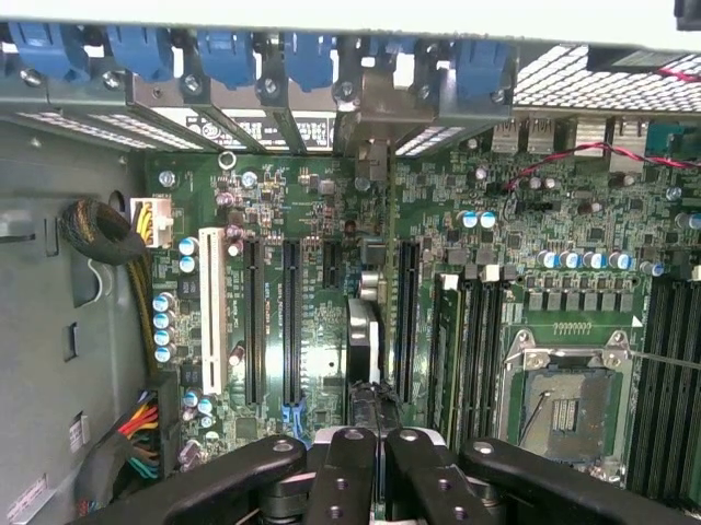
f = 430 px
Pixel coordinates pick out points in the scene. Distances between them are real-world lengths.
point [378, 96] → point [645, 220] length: 0.20 metres.
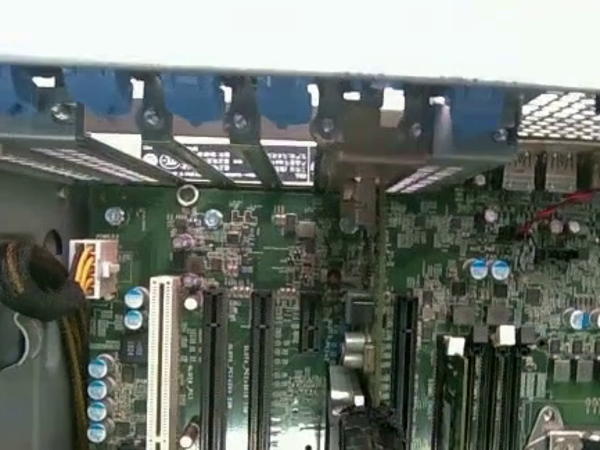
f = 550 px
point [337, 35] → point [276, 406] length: 0.18 metres.
